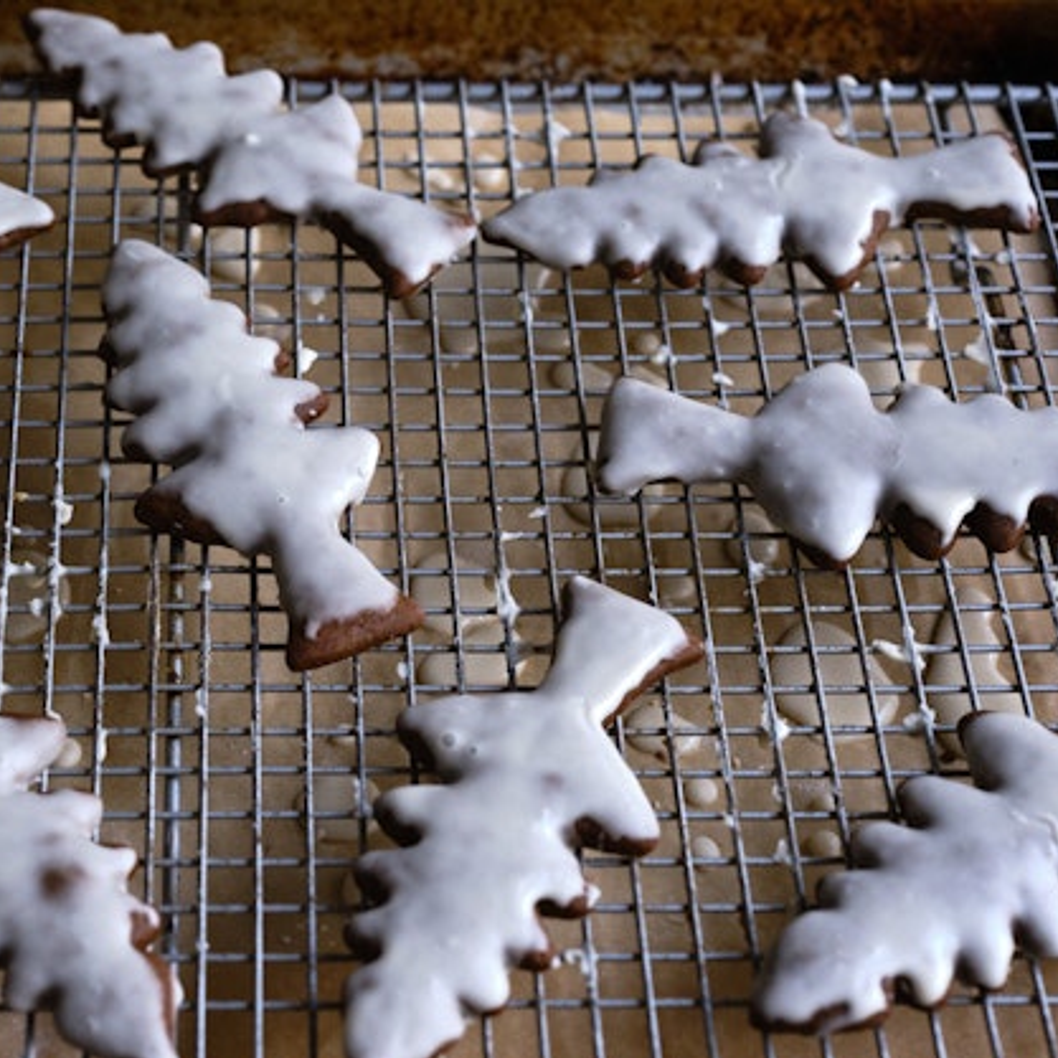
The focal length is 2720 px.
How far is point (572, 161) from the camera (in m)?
0.608
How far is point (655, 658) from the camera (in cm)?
50.4
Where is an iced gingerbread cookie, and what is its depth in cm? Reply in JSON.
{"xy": [767, 204], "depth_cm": 55.8}
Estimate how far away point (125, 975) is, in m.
0.468
